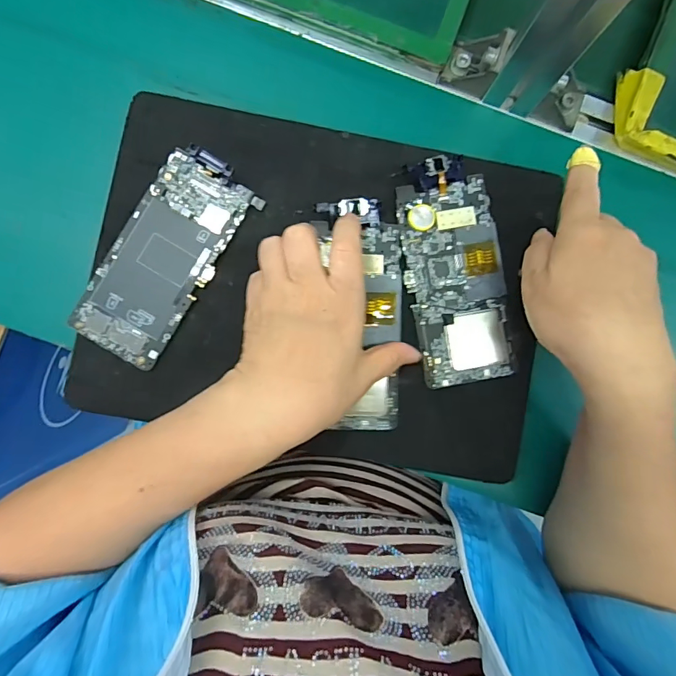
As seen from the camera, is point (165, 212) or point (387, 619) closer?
point (387, 619)

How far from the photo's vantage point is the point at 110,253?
34.2 cm

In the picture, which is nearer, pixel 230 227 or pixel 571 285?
pixel 571 285

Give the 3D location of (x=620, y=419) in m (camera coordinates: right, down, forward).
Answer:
(0.161, 0.046, 0.255)

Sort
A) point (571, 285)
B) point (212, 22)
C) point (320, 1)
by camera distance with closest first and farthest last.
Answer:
point (571, 285) < point (320, 1) < point (212, 22)

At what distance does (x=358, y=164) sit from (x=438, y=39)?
0.119m

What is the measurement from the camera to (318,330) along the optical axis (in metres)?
0.279

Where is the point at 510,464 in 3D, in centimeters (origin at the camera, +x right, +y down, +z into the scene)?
(13.5, 9.7, 35.4)

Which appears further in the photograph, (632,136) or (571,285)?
(632,136)

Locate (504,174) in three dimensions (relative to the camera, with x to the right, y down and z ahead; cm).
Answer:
(16.5, -16.3, 43.3)

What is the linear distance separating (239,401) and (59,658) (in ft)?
0.456

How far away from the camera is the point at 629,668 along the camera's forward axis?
25.1cm

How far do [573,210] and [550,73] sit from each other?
10.6cm

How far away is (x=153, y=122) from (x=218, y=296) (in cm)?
14.3

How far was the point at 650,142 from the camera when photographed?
34.2 cm

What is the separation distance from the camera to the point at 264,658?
217 mm

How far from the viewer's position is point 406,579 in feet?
0.839

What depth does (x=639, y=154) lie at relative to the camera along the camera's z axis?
352mm

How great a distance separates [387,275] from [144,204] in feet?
0.632

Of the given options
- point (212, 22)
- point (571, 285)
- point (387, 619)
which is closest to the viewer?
point (387, 619)

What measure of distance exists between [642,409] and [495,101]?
254 mm

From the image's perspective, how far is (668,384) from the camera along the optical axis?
0.811 ft

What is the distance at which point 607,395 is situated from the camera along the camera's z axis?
0.831 feet
